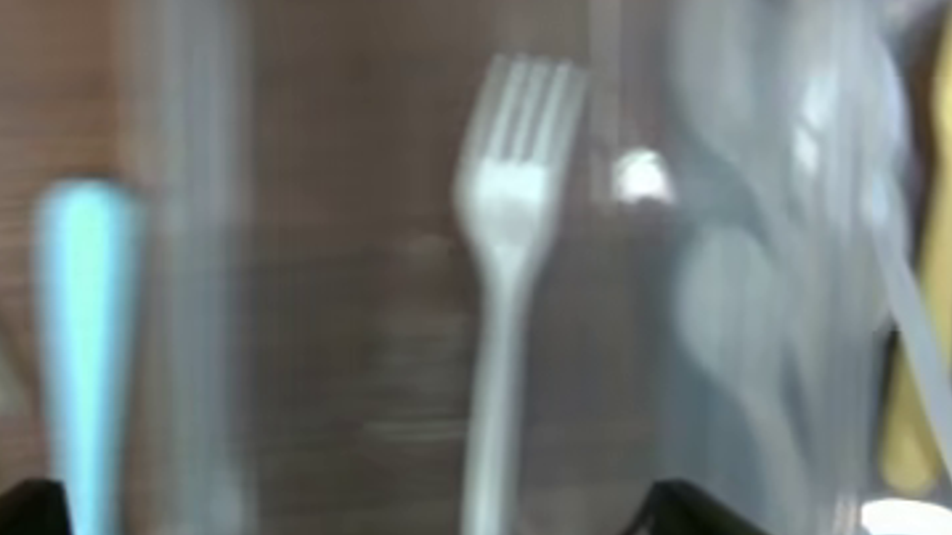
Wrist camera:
Sweeping the single white fork at (502,321) away from the blue fork at (88,398) means moving it which way in the image, left or right?
A. right
B. left
=> A.
If someone said the blue fork at (88,398) is to the right of the single white fork at (502,321) in this photo, would they be right?
A. yes
B. no
=> B.
